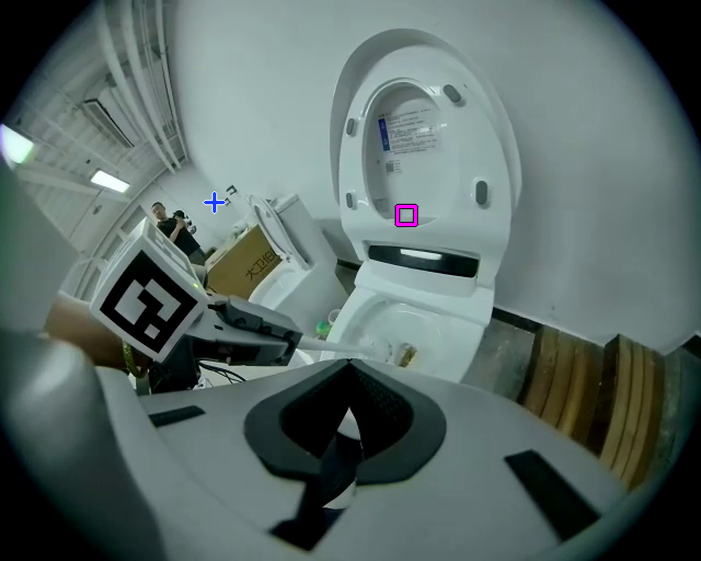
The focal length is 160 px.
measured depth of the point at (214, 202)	312 centimetres
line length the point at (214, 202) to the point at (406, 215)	466 centimetres
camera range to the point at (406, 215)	41 centimetres
